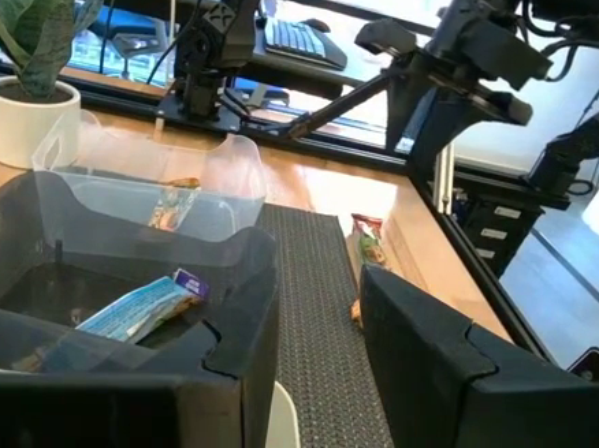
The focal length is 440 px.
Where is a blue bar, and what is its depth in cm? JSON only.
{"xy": [138, 308], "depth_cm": 31.3}
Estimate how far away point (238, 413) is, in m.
0.06
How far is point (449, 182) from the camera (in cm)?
63.3
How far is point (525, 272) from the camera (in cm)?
229.8
